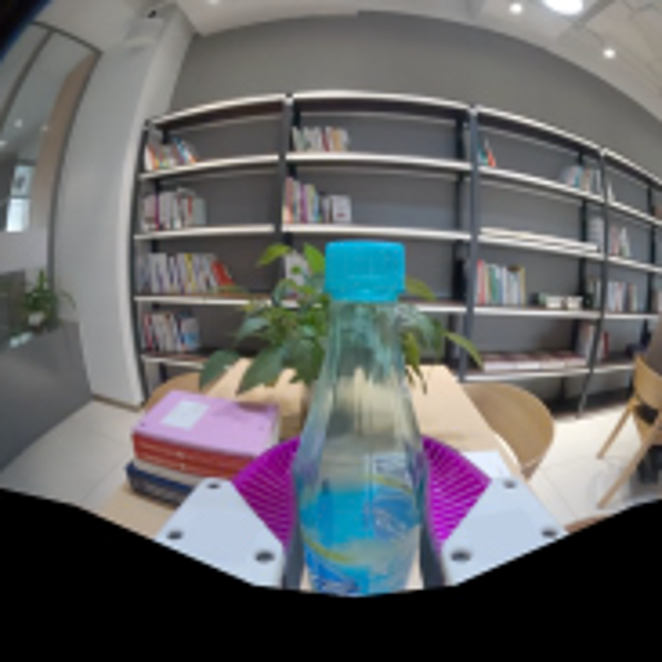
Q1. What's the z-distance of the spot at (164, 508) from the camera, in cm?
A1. Its depth is about 35.1 centimetres.

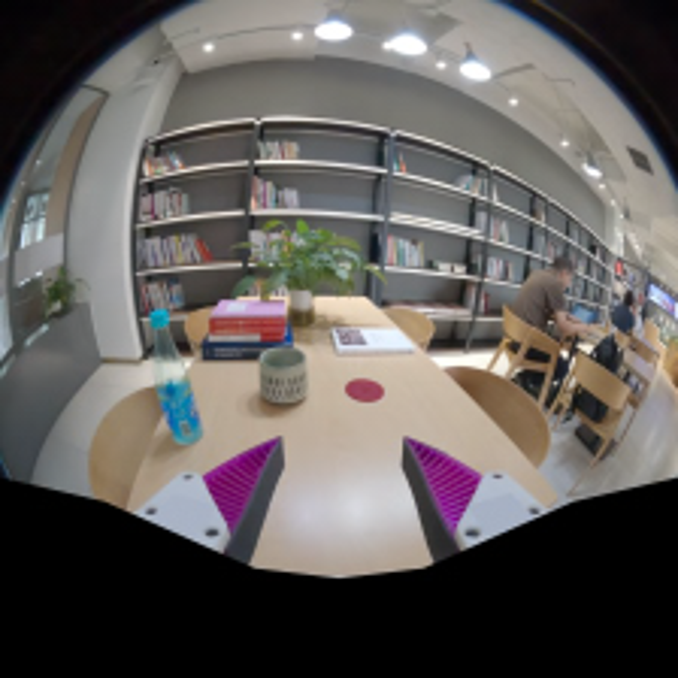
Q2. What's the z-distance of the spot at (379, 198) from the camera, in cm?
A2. Its depth is about 210.3 centimetres.

